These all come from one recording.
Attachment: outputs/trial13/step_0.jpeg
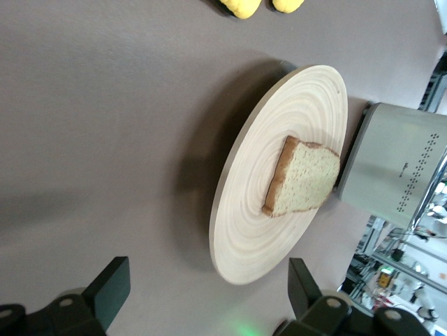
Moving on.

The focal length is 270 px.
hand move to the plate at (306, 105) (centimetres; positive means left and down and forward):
[-11.2, -12.9, +18.7]
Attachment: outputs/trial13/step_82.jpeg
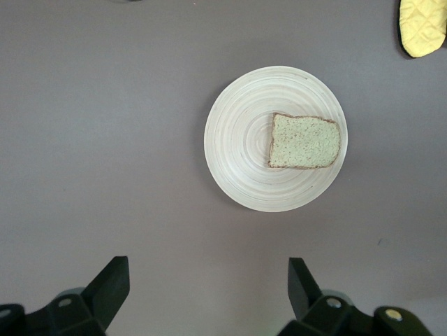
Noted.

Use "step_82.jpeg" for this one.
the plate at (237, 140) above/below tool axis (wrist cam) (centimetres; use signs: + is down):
-9.1
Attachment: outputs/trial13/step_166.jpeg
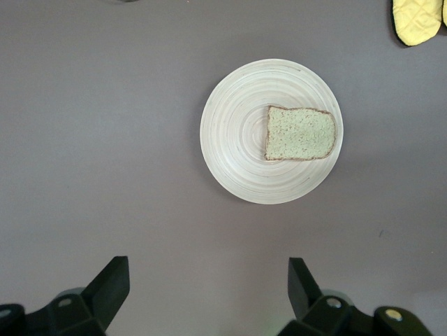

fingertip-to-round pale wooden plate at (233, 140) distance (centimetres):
44.8
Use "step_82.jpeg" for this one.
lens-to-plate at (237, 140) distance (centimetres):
58.1
